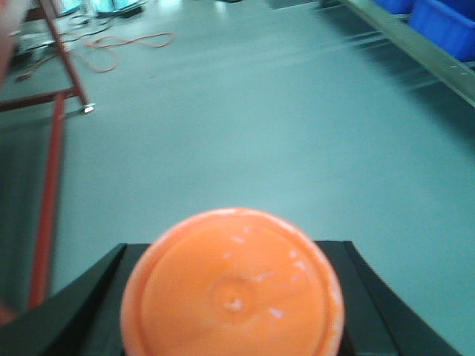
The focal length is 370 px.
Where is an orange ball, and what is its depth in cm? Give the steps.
Pixel: (233, 283)
Edge pixels: (128, 282), (338, 282)
Size in the image = 338 - 128 = 210 px
Actual size: about 5.8 cm
Distance = focal length * actual size / size in the image = 370 * 5.8 / 210 = 10.2 cm
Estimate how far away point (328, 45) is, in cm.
215.0
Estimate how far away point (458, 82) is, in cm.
143.7
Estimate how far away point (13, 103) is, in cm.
172.8
